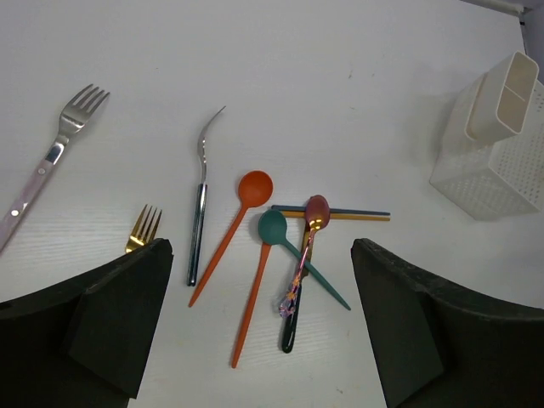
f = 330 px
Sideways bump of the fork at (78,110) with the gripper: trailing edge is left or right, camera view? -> Right.
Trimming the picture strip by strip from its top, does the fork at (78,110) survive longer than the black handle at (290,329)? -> No.
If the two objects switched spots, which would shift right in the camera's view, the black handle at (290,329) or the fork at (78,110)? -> The fork.
